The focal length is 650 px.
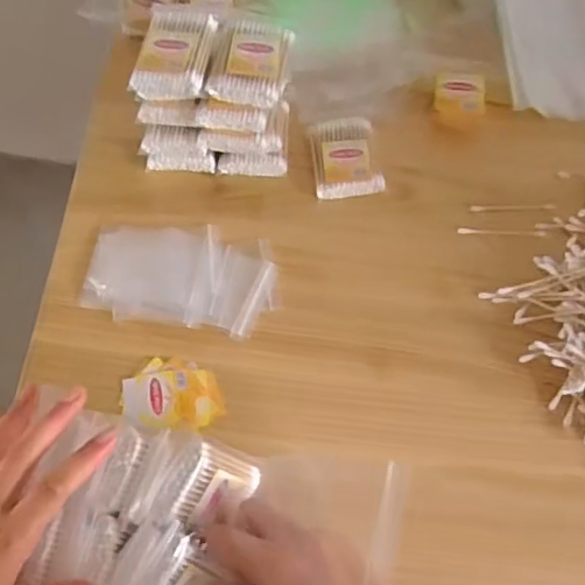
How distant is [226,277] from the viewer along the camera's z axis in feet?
1.73

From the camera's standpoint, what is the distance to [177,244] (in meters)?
0.54

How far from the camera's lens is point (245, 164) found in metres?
0.58

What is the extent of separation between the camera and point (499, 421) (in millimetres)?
496

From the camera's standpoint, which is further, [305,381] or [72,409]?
[305,381]

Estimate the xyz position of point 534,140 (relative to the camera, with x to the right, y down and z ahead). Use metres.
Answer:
(0.210, -0.131, 0.600)

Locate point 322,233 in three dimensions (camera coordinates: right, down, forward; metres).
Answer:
(0.024, -0.048, 0.554)

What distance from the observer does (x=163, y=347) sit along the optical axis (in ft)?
1.64

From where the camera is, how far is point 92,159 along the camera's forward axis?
1.896 feet

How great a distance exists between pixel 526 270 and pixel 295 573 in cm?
31.7

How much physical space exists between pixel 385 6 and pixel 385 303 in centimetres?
31.5

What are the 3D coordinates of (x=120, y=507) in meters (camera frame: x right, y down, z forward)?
(-0.105, 0.132, 0.382)

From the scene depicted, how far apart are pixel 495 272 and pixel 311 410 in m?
0.19

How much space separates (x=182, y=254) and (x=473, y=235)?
9.59 inches

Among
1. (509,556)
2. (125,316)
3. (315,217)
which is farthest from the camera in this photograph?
(315,217)

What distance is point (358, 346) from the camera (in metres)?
0.52

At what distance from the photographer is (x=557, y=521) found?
0.46 metres

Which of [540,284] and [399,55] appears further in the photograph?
[399,55]

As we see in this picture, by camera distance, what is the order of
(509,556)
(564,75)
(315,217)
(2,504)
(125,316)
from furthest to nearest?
(564,75) > (315,217) > (125,316) > (509,556) > (2,504)

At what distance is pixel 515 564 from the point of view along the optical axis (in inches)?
17.69

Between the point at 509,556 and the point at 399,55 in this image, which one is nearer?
the point at 509,556

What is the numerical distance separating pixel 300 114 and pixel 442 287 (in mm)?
202

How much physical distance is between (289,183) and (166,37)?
152mm
